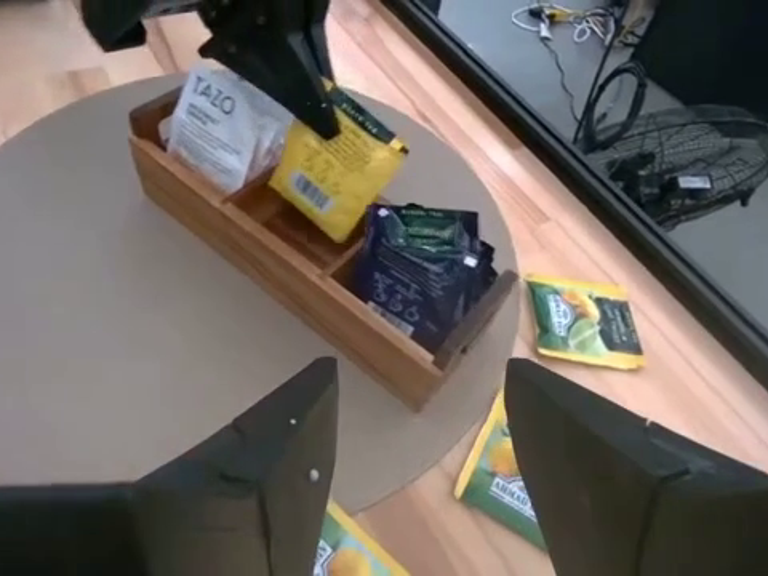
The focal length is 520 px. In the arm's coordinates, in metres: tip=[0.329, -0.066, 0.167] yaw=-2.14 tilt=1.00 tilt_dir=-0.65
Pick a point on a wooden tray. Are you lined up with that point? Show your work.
Wooden tray: at (247, 223)
Where the gripper would land if lowered vertically: (357, 544)
Error right in the picture ≈ -0.073 m
Error up in the picture ≈ 0.159 m
Picture right, in the arm's axes = (cos(yaw), sin(yaw)) = (cos(-2.14), sin(-2.14)) = (-0.539, -0.842)
Picture up, in the arm's axes = (-sin(yaw), cos(yaw)) = (0.842, -0.539)
Move = error right × picture right + error up × picture up = -0.073 × (-0.539, -0.842) + 0.159 × (0.842, -0.539) = (0.173, -0.024) m
New position = tip + move = (0.329, -0.066) + (0.173, -0.024) = (0.502, -0.090) m
Length of the move = √(0.173² + (-0.024)²) = 0.175 m
Lined up (within 0.02 m)? 0.175 ≥ 0.02, so no
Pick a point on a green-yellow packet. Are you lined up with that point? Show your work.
Green-yellow packet: at (349, 554)
Where the gripper would land if lowered vertically: (357, 544)
Error right in the picture ≈ -0.004 m
Error up in the picture ≈ -0.005 m
Picture right, in the arm's axes = (cos(yaw), sin(yaw)) = (cos(-2.14), sin(-2.14)) = (-0.539, -0.842)
Picture up, in the arm's axes = (-sin(yaw), cos(yaw)) = (0.842, -0.539)
Move = error right × picture right + error up × picture up = -0.004 × (-0.539, -0.842) + (-0.005) × (0.842, -0.539) = (-0.002, 0.006) m
New position = tip + move = (0.329, -0.066) + (-0.002, 0.006) = (0.327, -0.060) m
Length of the move = √((-0.002)² + 0.006²) = 0.006 m
Lined up (within 0.02 m)? 0.006 < 0.02, so yes
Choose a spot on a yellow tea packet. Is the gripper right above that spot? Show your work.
Yellow tea packet: at (332, 175)
Where the gripper would land if lowered vertically: (357, 544)
Error right in the picture ≈ -0.027 m
Error up in the picture ≈ 0.185 m
Picture right, in the arm's axes = (cos(yaw), sin(yaw)) = (cos(-2.14), sin(-2.14)) = (-0.539, -0.842)
Picture up, in the arm's axes = (-sin(yaw), cos(yaw)) = (0.842, -0.539)
Move = error right × picture right + error up × picture up = -0.027 × (-0.539, -0.842) + 0.185 × (0.842, -0.539) = (0.170, -0.077) m
New position = tip + move = (0.329, -0.066) + (0.170, -0.077) = (0.499, -0.143) m
Length of the move = √(0.170² + (-0.077)²) = 0.187 m
Lined up (within 0.02 m)? 0.187 ≥ 0.02, so no
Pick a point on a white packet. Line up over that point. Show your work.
White packet: at (229, 122)
Where the gripper would land if lowered vertically: (357, 544)
Error right in the picture ≈ -0.089 m
Error up in the picture ≈ 0.214 m
Picture right, in the arm's axes = (cos(yaw), sin(yaw)) = (cos(-2.14), sin(-2.14)) = (-0.539, -0.842)
Picture up, in the arm's axes = (-sin(yaw), cos(yaw)) = (0.842, -0.539)
Move = error right × picture right + error up × picture up = -0.089 × (-0.539, -0.842) + 0.214 × (0.842, -0.539) = (0.228, -0.040) m
New position = tip + move = (0.329, -0.066) + (0.228, -0.040) = (0.557, -0.106) m
Length of the move = √(0.228² + (-0.040)²) = 0.231 m
Lined up before moving (within 0.02 m)? 0.231 ≥ 0.02, so no
